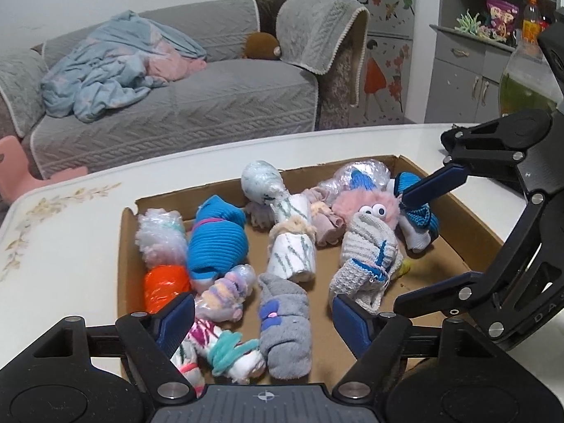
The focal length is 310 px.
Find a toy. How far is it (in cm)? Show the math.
Position in the image: (219, 303)
Endpoints: (215, 281), (242, 313)
Span in pixels = sqrt((242 - 215)^2 + (313 - 281)^2) = 42 px
Actual span: about 3.1 cm
Distance = focal length * actual span / span in pixels = 310 * 3.1 / 42 = 22.9 cm
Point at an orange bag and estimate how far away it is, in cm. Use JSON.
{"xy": [164, 281], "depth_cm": 22.6}
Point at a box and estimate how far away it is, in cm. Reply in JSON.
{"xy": [466, 244], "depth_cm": 26.6}
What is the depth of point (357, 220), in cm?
24.4
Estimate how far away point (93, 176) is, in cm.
43.3
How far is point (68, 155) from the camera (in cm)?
94.5
